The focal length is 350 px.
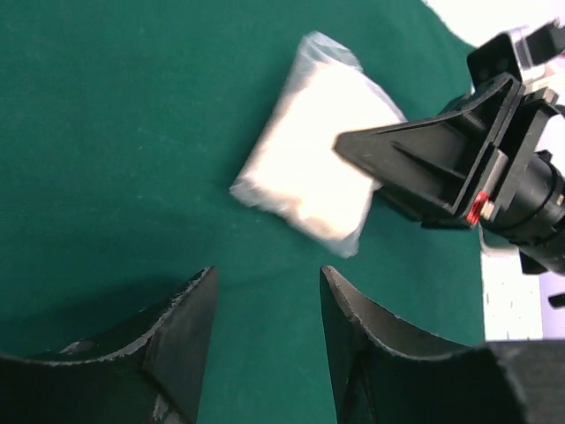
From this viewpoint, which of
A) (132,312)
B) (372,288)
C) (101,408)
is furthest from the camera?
(372,288)

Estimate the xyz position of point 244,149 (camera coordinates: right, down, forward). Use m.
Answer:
(-0.025, -0.037, 0.195)

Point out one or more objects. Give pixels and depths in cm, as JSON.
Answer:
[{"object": "packet", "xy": [314, 172], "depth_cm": 18.6}]

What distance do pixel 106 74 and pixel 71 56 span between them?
0.045ft

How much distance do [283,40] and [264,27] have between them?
16 millimetres

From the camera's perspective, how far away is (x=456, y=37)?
434mm

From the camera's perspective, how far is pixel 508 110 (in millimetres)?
203

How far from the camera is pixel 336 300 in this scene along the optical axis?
0.10 m

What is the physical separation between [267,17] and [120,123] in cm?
12.0

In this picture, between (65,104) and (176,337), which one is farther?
(65,104)

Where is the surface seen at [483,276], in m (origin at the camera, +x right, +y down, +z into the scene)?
(0.261, 0.083, 0.457)

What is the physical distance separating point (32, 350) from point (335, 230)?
14.4cm

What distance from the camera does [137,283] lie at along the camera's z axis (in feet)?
0.49

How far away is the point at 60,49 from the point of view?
135mm

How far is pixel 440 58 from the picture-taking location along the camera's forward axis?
39.5 cm

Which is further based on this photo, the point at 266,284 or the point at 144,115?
the point at 266,284

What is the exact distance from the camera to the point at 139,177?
154 millimetres

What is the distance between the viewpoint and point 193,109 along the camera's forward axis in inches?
6.84
